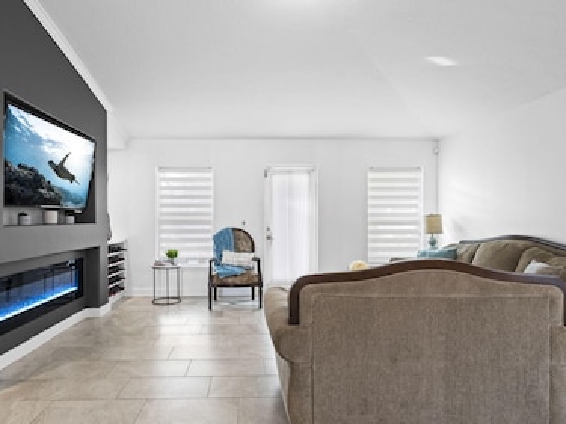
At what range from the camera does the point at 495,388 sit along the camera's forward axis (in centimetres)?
232

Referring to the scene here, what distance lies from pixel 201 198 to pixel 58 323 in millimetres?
3011

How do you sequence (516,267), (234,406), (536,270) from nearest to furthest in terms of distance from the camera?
(234,406), (536,270), (516,267)

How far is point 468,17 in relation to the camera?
3.76 metres

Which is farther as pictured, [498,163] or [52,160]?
[498,163]

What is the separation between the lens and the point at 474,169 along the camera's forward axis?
6225 millimetres

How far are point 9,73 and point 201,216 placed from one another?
3901mm

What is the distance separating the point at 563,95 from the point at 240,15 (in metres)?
3.25

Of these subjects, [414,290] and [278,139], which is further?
[278,139]

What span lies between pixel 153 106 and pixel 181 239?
219 cm

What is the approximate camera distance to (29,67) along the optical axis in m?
3.62

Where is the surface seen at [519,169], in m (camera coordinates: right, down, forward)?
(2.68, -0.48, 5.27)

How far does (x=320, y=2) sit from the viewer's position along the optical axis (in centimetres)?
373

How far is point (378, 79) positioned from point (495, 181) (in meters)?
2.06

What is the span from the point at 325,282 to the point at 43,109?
317cm

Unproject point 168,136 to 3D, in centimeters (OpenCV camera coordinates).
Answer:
(-181, -118, 678)

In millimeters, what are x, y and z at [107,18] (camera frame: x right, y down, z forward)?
(-1614, -1771, 3945)

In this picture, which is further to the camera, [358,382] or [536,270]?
[536,270]

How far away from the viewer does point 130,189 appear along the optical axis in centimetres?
680

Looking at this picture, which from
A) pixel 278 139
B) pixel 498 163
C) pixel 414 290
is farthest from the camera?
pixel 278 139

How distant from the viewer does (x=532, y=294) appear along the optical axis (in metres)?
2.30

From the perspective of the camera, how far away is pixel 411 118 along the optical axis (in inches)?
247

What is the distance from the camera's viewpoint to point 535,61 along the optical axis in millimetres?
4235
